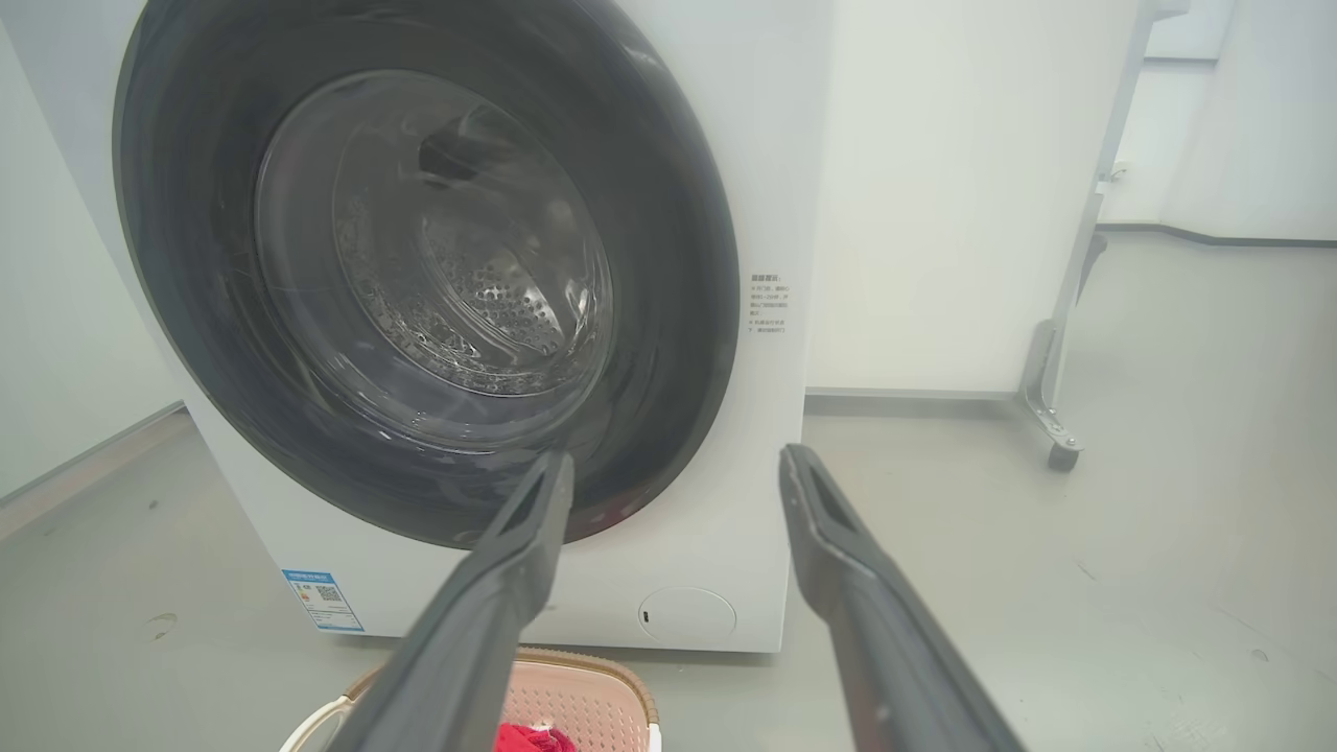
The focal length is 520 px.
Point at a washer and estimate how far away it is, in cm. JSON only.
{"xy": [452, 207], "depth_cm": 40.4}
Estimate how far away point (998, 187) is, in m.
0.807
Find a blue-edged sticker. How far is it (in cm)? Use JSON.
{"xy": [327, 607], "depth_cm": 59.3}
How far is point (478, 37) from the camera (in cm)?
28.3
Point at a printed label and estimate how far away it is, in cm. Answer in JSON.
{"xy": [768, 294], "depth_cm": 36.9}
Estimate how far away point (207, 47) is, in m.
0.282
